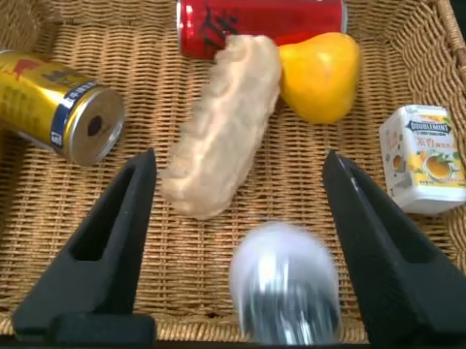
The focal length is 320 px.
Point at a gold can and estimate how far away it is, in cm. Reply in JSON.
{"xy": [52, 105], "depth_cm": 21.9}
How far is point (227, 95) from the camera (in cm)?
24.9
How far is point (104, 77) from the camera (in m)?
0.31
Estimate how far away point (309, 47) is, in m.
0.25
